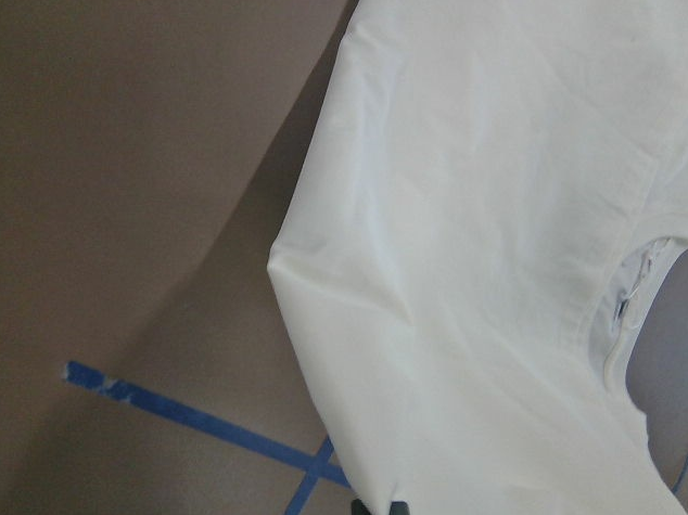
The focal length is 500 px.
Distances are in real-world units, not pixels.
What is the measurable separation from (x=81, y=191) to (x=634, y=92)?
38.3 cm

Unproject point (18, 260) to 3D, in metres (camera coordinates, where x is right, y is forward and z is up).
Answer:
(-0.148, 0.229, -0.001)

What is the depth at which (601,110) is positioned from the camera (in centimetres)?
36.9

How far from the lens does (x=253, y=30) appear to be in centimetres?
25.9

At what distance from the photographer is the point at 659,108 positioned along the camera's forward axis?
393mm

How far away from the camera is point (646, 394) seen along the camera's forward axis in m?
0.45

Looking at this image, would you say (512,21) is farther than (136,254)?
Yes

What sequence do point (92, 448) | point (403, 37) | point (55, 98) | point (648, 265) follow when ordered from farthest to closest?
point (648, 265) → point (403, 37) → point (92, 448) → point (55, 98)

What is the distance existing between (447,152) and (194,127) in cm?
14.7

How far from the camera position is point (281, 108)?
10.52 inches

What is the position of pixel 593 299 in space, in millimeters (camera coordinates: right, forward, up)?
(193, 392, -33)

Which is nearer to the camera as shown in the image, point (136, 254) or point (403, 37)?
point (136, 254)

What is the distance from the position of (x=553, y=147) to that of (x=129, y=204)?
27.7 cm

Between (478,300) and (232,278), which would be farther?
(478,300)

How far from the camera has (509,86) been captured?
32.3 cm

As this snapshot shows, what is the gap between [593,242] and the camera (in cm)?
38.1

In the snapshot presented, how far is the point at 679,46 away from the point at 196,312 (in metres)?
0.41

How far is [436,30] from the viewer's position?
293 mm

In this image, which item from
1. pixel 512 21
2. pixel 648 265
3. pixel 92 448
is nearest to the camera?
pixel 92 448

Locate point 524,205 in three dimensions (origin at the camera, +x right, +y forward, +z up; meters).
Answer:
(0.123, 0.345, 0.036)

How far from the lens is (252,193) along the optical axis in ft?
0.88

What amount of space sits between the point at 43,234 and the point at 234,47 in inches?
5.08
